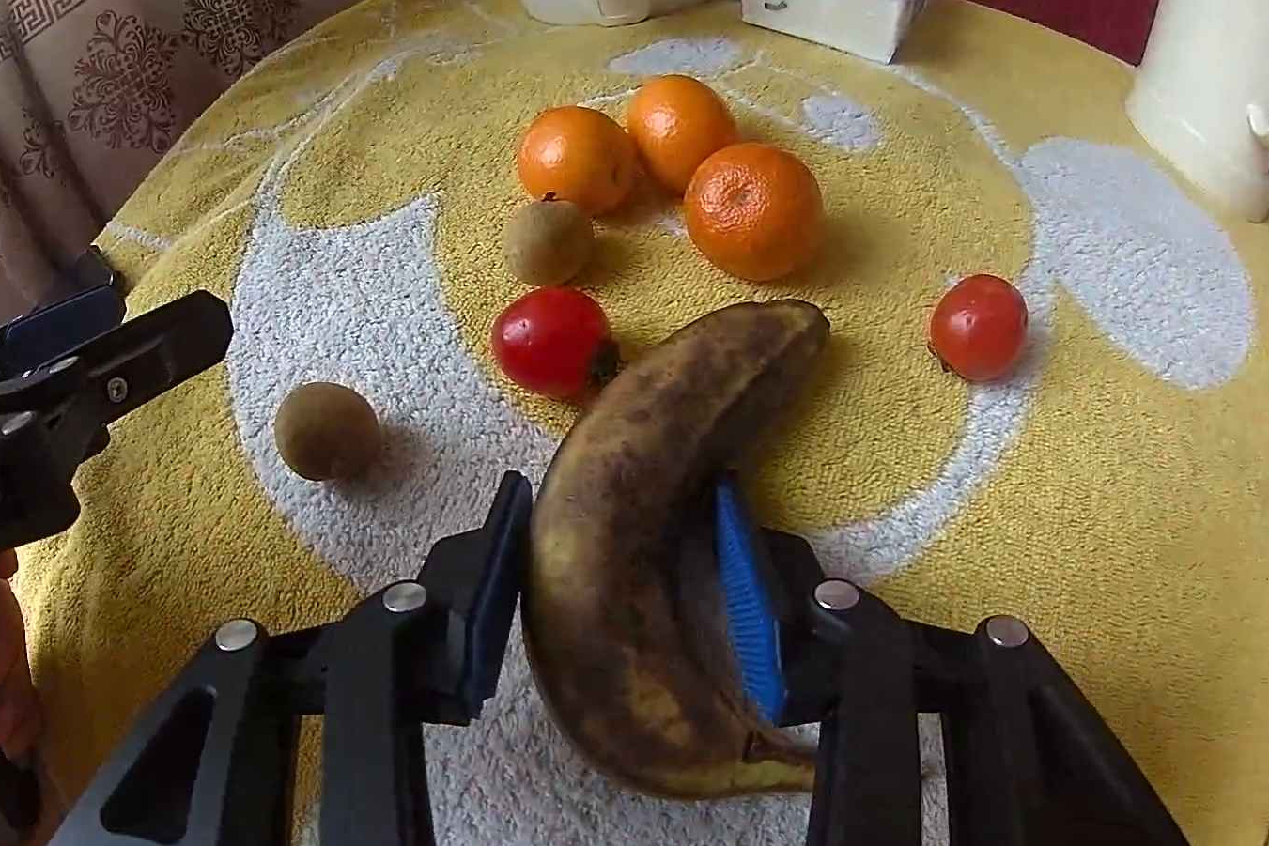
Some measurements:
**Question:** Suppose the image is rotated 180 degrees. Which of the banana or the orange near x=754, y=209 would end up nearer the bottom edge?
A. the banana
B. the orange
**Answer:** B

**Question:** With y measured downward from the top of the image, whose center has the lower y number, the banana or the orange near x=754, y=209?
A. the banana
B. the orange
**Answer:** B

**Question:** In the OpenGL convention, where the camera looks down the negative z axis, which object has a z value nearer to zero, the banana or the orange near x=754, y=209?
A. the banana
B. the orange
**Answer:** A

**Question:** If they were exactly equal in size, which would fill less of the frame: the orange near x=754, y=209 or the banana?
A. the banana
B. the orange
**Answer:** B

